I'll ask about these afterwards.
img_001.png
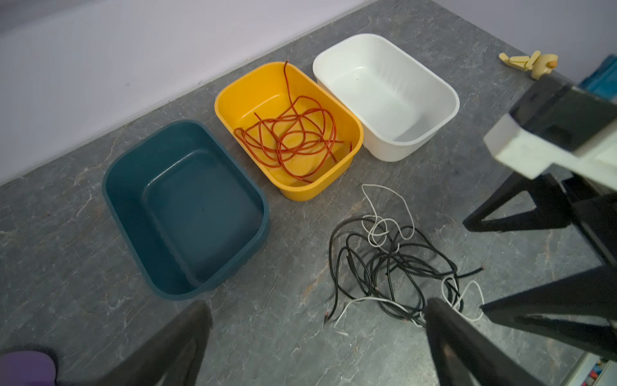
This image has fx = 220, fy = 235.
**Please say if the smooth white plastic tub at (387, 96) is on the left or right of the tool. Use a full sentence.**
The lateral correction needed for the smooth white plastic tub at (387, 96) is to the right.

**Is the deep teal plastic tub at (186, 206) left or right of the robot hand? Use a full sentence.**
Relative to the end effector, the deep teal plastic tub at (186, 206) falls on the left.

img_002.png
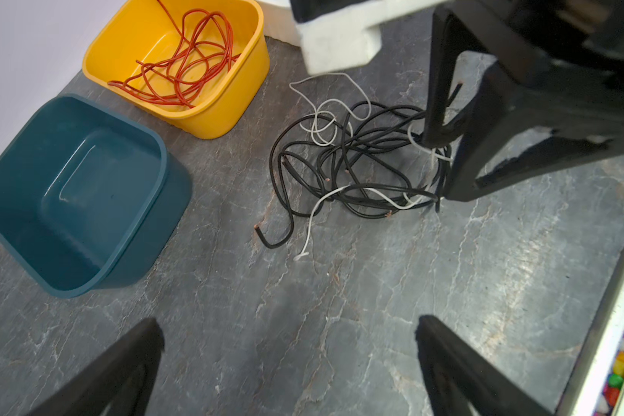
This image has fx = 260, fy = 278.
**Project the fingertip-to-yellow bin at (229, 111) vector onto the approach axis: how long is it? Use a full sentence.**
The axial distance from the jaws to the yellow bin at (229, 111) is 24 centimetres.

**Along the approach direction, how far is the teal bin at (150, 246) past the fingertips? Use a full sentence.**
The fingertips would draw even with the teal bin at (150, 246) after a forward move of 15 centimetres.

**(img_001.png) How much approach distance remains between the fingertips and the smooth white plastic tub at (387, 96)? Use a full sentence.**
Counting only the direction the gripper points, the smooth white plastic tub at (387, 96) is ahead of the jaw tips by 41 centimetres.

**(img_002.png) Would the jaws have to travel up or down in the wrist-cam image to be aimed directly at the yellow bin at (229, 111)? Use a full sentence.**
In the camera picture, the jaws need to travel toward the yellow bin at (229, 111) by going up.

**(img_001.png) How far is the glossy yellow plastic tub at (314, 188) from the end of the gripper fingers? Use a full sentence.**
From the fingertips, the distance to the glossy yellow plastic tub at (314, 188) comes to 23 centimetres.

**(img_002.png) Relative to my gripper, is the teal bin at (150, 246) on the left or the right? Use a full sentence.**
In the photo, the teal bin at (150, 246) is found to the left of the gripper.

